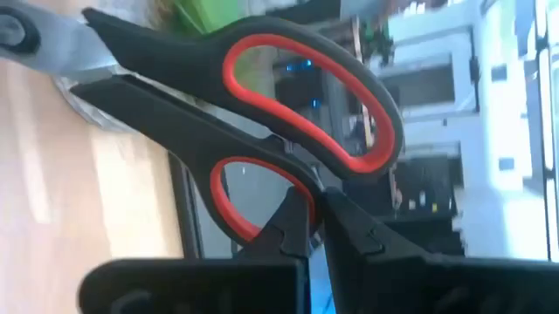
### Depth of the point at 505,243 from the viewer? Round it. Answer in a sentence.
The depth of the point at 505,243 is 299 centimeters.

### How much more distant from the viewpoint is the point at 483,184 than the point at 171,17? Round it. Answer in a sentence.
The point at 483,184 is more remote from the camera than the point at 171,17 by 283 centimeters.

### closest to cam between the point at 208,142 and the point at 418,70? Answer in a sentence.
Of the two, the point at 208,142 and the point at 418,70, the one nearest the camera is the point at 208,142.

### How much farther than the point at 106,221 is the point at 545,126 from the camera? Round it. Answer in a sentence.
Along the optical axis, the point at 545,126 is offset behind the point at 106,221 by 236 centimeters.

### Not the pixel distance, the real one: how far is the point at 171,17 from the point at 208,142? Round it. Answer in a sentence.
The straight-line distance between the point at 171,17 and the point at 208,142 is 18 centimeters.

